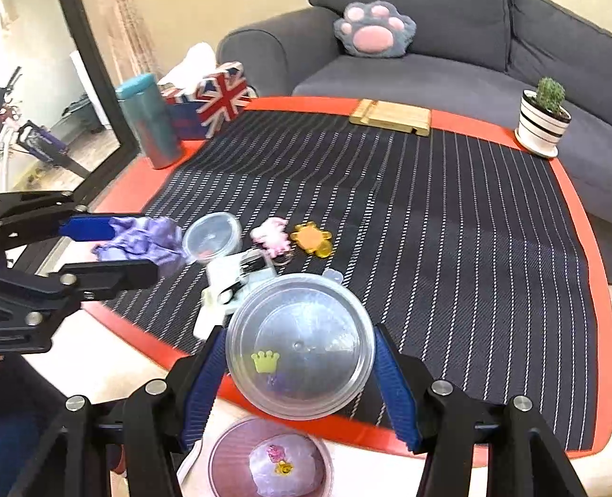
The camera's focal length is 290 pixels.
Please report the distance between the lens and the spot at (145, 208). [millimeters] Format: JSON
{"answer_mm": 368}
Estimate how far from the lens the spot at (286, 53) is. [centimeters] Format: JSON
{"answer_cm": 63.3}
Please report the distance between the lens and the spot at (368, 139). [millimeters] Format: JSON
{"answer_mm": 403}
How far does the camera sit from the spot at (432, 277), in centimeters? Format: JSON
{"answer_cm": 24.9}
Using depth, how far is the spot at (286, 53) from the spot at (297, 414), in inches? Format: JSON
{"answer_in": 30.8}
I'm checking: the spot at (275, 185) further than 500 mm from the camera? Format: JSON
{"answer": false}
